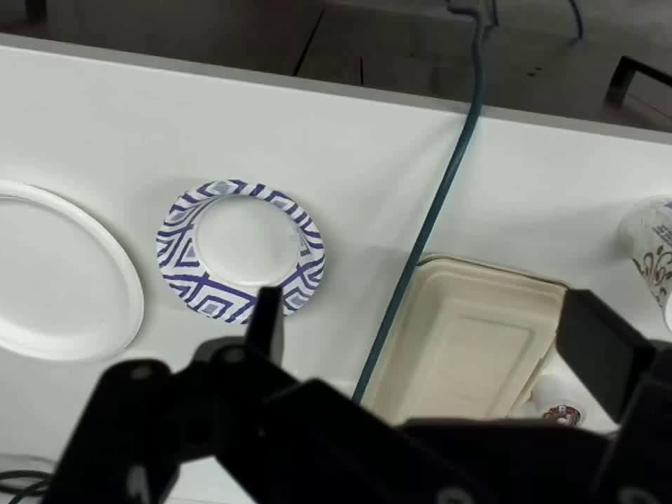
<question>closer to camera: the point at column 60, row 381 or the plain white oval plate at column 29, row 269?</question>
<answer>The plain white oval plate at column 29, row 269</answer>
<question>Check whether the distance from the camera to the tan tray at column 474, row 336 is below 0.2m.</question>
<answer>No</answer>
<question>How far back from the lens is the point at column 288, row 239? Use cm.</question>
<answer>~49.4cm</answer>
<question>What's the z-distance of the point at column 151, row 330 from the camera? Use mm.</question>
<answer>~567mm</answer>
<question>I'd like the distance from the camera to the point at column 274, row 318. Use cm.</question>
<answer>~13.5cm</answer>
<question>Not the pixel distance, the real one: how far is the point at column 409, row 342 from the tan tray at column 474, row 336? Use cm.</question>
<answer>~5.9cm</answer>
